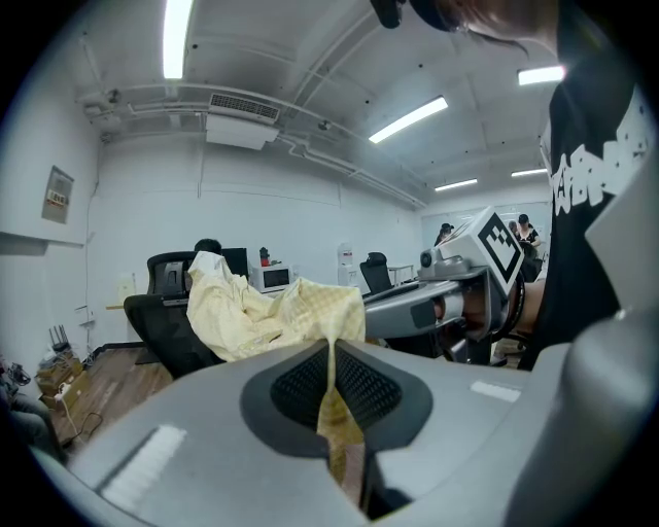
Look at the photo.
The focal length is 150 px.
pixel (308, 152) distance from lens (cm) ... 227
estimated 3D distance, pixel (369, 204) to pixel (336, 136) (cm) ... 183
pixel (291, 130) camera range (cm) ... 195
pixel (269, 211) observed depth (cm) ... 241
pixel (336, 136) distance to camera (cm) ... 262
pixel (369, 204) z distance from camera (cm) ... 386
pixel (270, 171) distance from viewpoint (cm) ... 238
